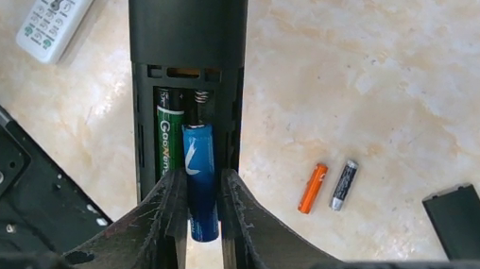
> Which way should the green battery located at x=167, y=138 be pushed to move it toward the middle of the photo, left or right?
right
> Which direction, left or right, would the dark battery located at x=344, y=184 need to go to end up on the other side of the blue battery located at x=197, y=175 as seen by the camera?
left
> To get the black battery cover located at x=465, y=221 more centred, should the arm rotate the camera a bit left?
no
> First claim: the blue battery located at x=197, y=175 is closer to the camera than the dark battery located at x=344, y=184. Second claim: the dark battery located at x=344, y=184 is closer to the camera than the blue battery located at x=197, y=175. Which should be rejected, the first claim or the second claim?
the second claim
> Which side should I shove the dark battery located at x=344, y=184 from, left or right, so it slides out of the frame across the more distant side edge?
right
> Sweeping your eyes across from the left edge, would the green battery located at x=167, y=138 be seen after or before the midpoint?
before
